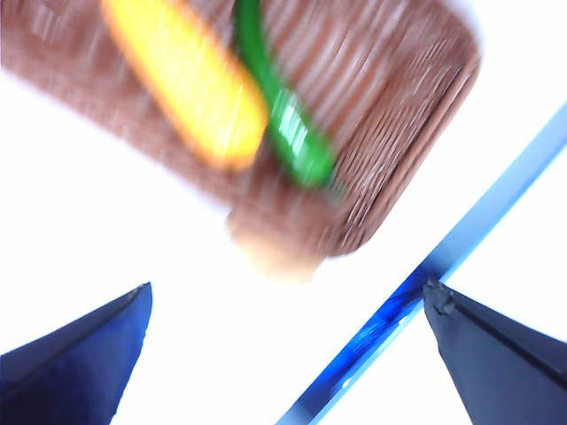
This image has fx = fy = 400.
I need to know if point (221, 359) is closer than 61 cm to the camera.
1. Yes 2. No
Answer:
1. Yes
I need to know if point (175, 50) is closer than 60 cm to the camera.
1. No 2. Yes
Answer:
2. Yes
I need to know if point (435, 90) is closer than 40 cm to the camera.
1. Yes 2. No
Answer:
1. Yes
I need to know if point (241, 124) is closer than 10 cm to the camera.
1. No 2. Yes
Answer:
1. No
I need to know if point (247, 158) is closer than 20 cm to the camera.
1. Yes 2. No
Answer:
2. No
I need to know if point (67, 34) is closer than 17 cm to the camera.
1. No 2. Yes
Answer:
1. No
